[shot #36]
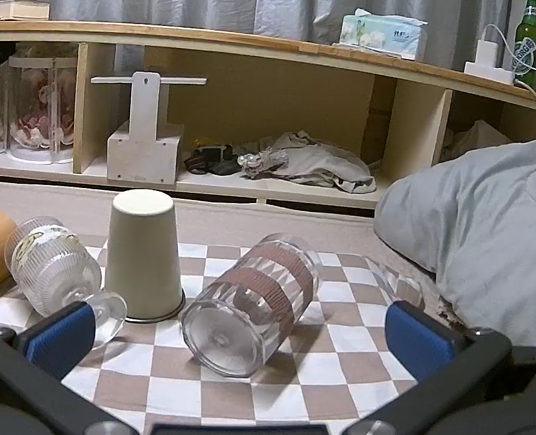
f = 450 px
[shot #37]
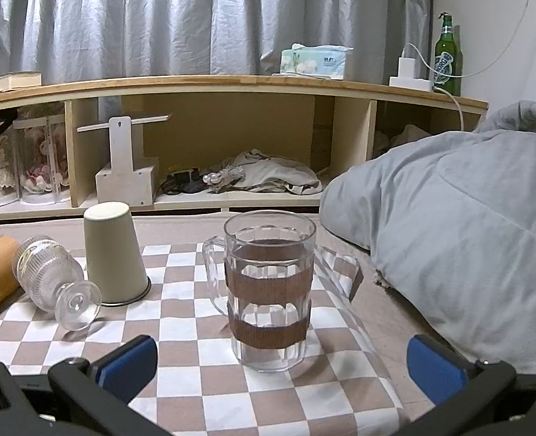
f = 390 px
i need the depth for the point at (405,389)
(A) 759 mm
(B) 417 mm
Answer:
(B) 417 mm
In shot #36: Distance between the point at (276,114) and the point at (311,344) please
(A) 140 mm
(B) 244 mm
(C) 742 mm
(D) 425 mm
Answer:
(C) 742 mm
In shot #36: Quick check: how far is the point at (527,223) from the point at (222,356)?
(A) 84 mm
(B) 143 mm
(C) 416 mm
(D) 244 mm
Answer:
(C) 416 mm
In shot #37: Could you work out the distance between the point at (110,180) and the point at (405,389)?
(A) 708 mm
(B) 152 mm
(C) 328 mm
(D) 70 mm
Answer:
(A) 708 mm
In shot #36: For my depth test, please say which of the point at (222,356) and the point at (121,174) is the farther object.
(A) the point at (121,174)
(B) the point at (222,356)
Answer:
(A) the point at (121,174)
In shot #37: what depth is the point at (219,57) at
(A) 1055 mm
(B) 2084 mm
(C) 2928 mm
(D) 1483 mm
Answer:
(A) 1055 mm
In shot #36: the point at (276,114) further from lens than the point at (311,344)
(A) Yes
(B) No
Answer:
(A) Yes
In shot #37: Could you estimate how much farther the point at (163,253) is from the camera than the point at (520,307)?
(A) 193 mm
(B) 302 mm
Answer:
(A) 193 mm
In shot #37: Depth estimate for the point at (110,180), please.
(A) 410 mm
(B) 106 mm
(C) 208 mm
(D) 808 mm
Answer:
(D) 808 mm
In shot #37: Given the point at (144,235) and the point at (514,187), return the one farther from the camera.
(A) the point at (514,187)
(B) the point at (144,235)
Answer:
(B) the point at (144,235)
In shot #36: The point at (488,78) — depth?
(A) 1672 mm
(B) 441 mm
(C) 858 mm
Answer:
(C) 858 mm
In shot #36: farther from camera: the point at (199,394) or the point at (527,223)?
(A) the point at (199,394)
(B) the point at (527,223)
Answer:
(B) the point at (527,223)
